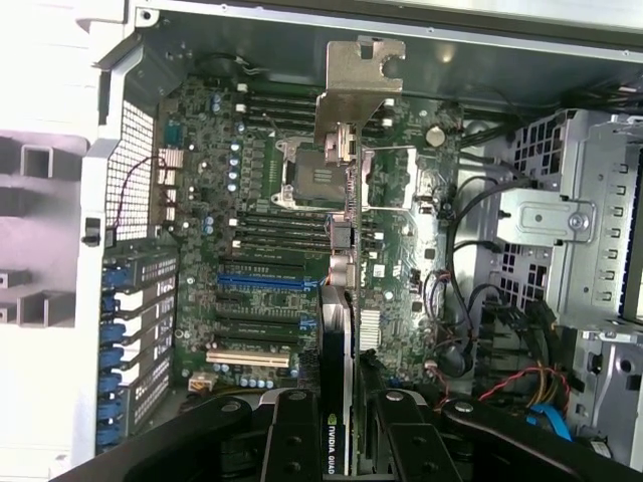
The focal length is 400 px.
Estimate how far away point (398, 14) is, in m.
0.259
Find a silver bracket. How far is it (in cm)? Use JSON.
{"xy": [537, 218], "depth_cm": 34.1}
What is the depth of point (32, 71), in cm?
41.5
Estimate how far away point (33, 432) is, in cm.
44.2
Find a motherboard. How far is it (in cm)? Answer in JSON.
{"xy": [253, 195], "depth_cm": 40.9}
